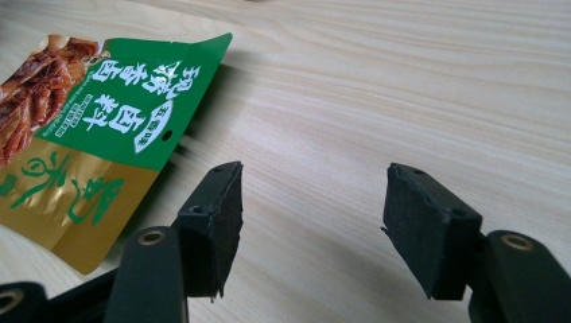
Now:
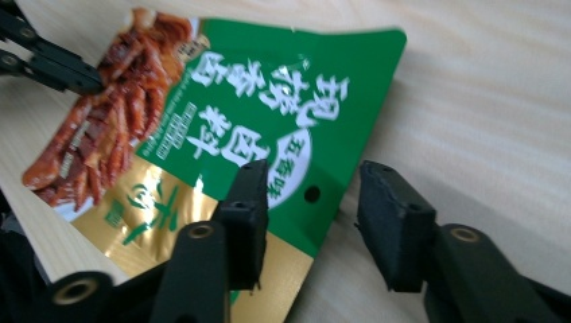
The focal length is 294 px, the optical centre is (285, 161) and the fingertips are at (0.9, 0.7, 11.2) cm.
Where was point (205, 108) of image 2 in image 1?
[100, 96]
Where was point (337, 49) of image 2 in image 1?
[198, 50]
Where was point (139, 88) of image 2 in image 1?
[46, 89]
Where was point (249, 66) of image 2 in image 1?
[137, 66]
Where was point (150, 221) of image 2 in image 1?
[40, 184]
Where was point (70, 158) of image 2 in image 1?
out of view
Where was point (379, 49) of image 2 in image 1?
[221, 46]
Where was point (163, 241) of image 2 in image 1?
[50, 196]
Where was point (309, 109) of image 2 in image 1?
[175, 88]
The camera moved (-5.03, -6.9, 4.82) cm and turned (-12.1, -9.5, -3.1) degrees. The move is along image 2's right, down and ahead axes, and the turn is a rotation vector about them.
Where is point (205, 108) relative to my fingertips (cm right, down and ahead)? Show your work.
Match in image 1: (100, 96)
Lens distortion: small
With the camera's turn undone = (100, 96) rotated by (12.1, 9.5, 3.1) degrees = (157, 27)
Parallax in y = 27 - 108 = -81 px
Pixels from centre = 27 - 161 = -134 px
Depth = (focal length × move down - pixels from centre × move ahead) / parallax = (294 × (-6.9) - (-134) × 4.82) / (-81) = (-2028.6 - (-645.88)) / (-81) = -1382.72 / (-81) = 17.1 cm
Right of the camera = (x - centre x) × depth / focal length = (205 - 285) × 17.1 / 294 = -4.7 cm
Down from the camera = (y - centre y) × depth / focal length = (108 - 161) × 17.1 / 294 = -3.1 cm
Offset = (right, down, depth) - fingertips = (-4.7, -3.1, 17.1) - (0.9, 0.7, 11.2) = (-5.6, -3.8, 5.9) cm
If I closed now, would that point be between the fingertips? no
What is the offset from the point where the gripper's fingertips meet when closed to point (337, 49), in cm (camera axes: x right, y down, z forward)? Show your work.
Match in image 1: (198, 50)
Lens distortion: small
With the camera's turn undone = (198, 50) rotated by (12.1, 9.5, 3.1) degrees = (251, -27)
Parallax in x = 251 - 337 = -86 px
Pixels from centre = 251 - 285 = -34 px
Depth = (focal length × move right - pixels from centre × move ahead) / parallax = (294 × (-5.03) - (-34) × 4.82) / (-86) = (-1478.82 - (-163.88)) / (-86) = -1314.94 / (-86) = 15.3 cm
Right of the camera = (x - centre x) × depth / focal length = (337 - 285) × 15.3 / 294 = 2.7 cm
Down from the camera = (y - centre y) × depth / focal length = (49 - 161) × 15.3 / 294 = -5.8 cm
Offset = (right, down, depth) - fingertips = (2.7, -5.8, 15.3) - (0.9, 0.7, 11.2) = (1.8, -6.5, 4.1) cm
If I closed now, would that point be between the fingertips? no
